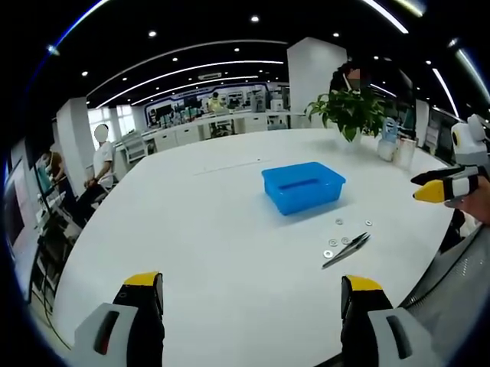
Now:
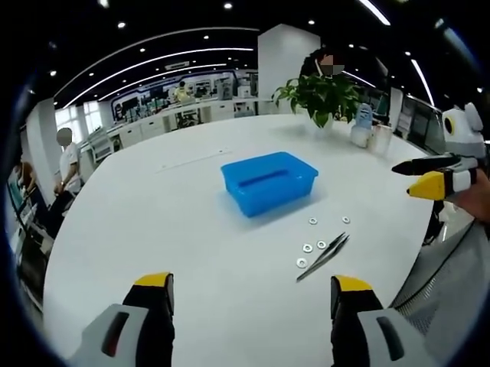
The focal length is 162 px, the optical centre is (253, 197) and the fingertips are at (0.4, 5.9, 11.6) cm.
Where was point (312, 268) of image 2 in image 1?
[336, 259]
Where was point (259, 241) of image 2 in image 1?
[292, 235]
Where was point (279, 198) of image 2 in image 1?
[311, 200]
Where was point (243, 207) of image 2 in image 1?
[280, 207]
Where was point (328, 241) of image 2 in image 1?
[351, 239]
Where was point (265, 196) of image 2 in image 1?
[299, 197]
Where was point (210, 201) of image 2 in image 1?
[249, 201]
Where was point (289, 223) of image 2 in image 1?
[318, 222]
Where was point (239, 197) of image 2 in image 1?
[276, 198]
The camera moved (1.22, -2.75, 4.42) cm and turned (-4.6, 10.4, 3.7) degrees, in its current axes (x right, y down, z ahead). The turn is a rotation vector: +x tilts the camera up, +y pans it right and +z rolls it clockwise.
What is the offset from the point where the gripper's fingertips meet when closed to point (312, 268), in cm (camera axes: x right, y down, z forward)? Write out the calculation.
In image 1: (336, 259)
Lens distortion: significant, but it mostly cancels in the depth
With the camera's turn undone = (336, 259) rotated by (4.6, -10.4, -3.7) degrees = (303, 237)
Shift in y = 237 - 268 = -31 px
Pixels from centre = 237 - 197 = 40 px
Depth = (focal length × move down - pixels from centre × move ahead) / shift = (162 × (-2.75) - 40 × 4.42) / (-31) = (-445.5 - 176.8) / (-31) = -622.3 / (-31) = 20.1 cm
Right of the camera ≈ 8.2 cm
Down from the camera ≈ 9.9 cm
Offset = (right, down, depth) - fingertips = (8.2, 9.9, 20.1) - (0.4, 5.9, 11.6) = (7.8, 4.0, 8.5) cm
Between the fingers? no
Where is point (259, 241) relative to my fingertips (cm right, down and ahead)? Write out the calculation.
In image 1: (292, 235)
Lens distortion: small
With the camera's turn undone = (292, 235) rotated by (4.6, -10.4, -3.7) degrees = (263, 219)
Shift in y = 219 - 241 = -22 px
Pixels from centre = 219 - 197 = 22 px
Depth = (focal length × move down - pixels from centre × move ahead) / shift = (162 × (-2.75) - 22 × 4.42) / (-22) = (-445.5 - 97.24) / (-22) = -542.74 / (-22) = 24.7 cm
Right of the camera = (x - centre x) × depth / focal length = (259 - 253) × 24.7 / 162 = 0.9 cm
Down from the camera = (y - centre y) × depth / focal length = (241 - 197) × 24.7 / 162 = 6.7 cm
Offset = (right, down, depth) - fingertips = (0.9, 6.7, 24.7) - (0.4, 5.9, 11.6) = (0.5, 0.8, 13.1) cm
Between the fingers? no
